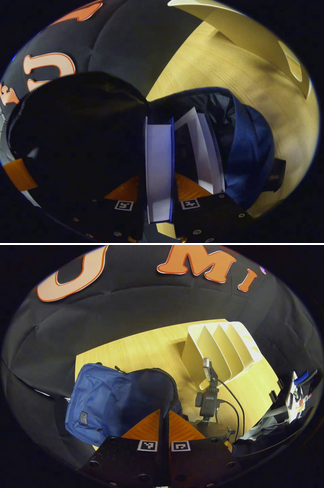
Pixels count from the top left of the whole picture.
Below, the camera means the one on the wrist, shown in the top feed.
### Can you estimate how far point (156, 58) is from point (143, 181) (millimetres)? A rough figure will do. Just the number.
481

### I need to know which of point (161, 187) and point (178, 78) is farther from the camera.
point (178, 78)

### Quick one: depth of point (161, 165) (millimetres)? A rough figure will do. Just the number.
115

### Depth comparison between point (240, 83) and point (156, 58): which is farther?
point (156, 58)

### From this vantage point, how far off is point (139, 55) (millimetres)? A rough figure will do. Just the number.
359

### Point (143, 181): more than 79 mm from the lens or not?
Yes

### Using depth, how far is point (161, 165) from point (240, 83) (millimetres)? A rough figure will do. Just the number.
231

